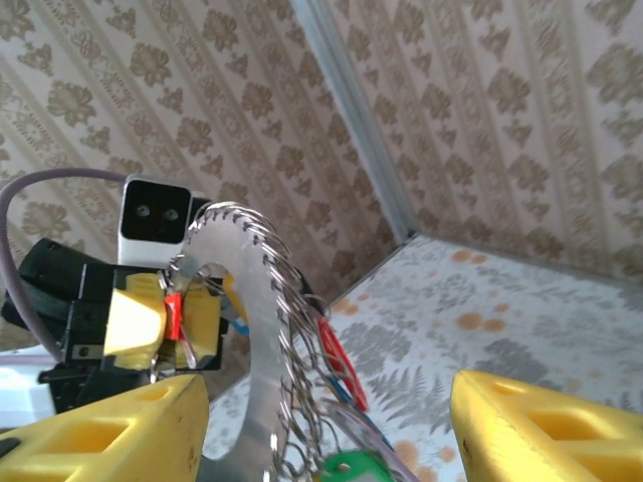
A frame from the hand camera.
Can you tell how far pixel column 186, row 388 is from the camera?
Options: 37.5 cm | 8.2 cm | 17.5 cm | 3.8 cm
8.2 cm

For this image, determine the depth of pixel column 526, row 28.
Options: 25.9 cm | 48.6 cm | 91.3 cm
48.6 cm

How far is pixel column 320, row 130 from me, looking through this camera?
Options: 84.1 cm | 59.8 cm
84.1 cm

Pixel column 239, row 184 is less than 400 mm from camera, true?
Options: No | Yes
No

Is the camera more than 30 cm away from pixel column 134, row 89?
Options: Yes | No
Yes

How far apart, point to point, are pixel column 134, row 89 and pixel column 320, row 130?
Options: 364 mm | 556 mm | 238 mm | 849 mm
364 mm

